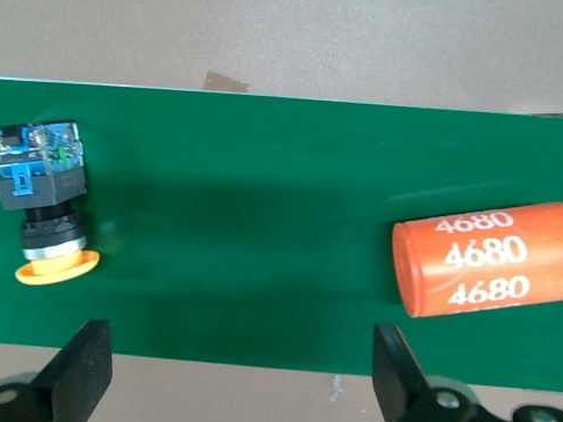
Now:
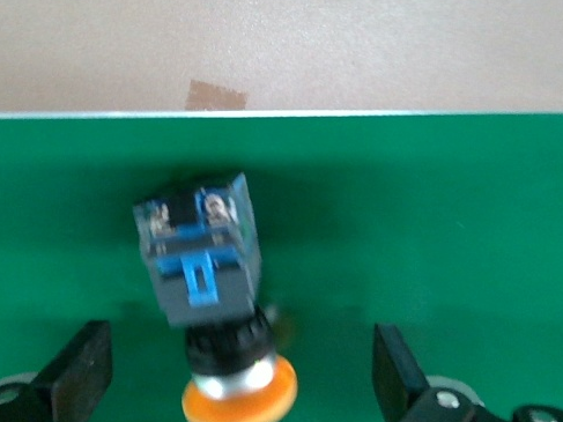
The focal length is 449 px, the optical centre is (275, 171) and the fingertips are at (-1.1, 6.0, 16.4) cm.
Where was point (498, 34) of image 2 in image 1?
[438, 54]
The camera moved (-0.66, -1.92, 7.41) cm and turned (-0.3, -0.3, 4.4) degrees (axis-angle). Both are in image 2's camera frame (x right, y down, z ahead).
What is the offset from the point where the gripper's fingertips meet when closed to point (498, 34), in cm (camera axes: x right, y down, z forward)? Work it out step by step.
Match in image 1: (438, 54)
Lens distortion: small
Without the rotation = (438, 54) rotated by (0.3, 0.3, -4.4) degrees = (431, 39)
Shift in x = 431 - 498 = -67 px
Pixels from centre = 431 - 275 = 156 px
Depth = (focal length * move right - pixels from centre * move ahead) / shift = (449 * (-0.66) - 156 * 7.41) / (-67) = (-296.34 - 1155.96) / (-67) = -1452.3 / (-67) = 21.7 cm
Right of the camera ~ 10.8 cm
Down from the camera ~ -6.8 cm
From the fingertips = (right, down, depth) - fingertips = (10.8, -6.8, 21.7) - (-1.1, 6.0, 16.4) = (11.9, -12.8, 5.3) cm
Between the fingers? no
